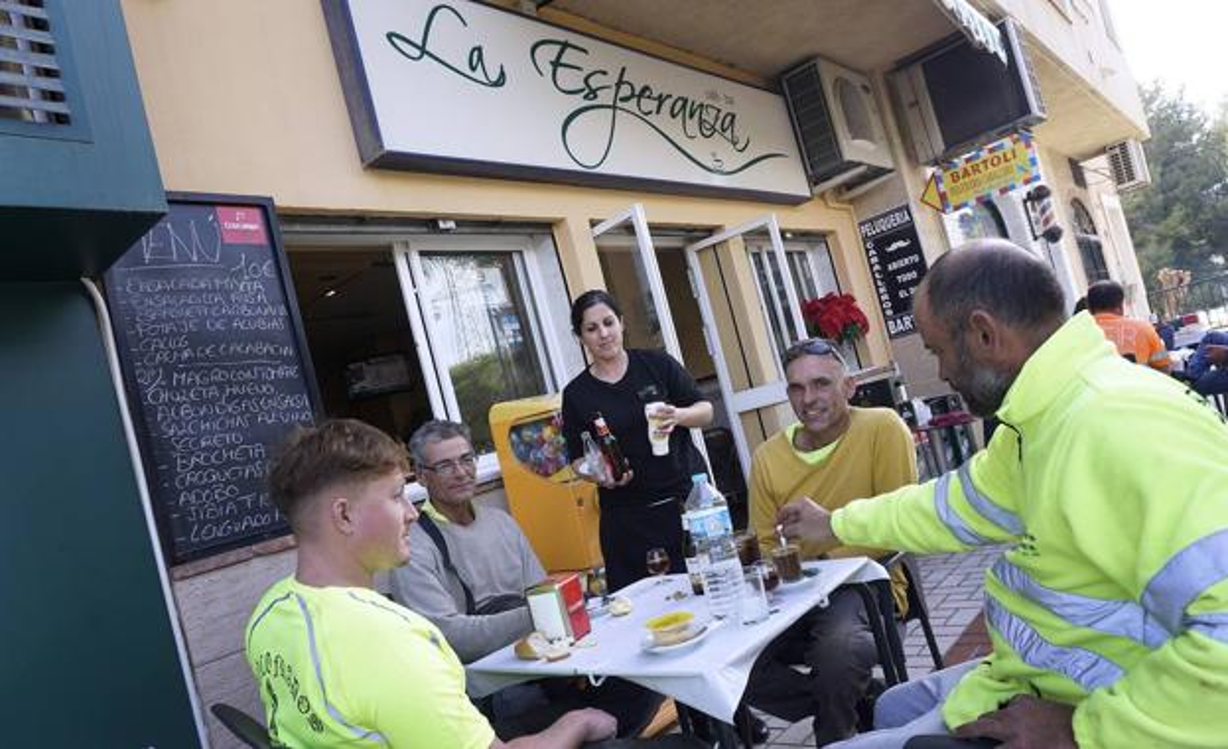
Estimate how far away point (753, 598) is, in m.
2.156
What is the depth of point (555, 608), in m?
2.350
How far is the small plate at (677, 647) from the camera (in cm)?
205.9
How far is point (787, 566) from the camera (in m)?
2.412
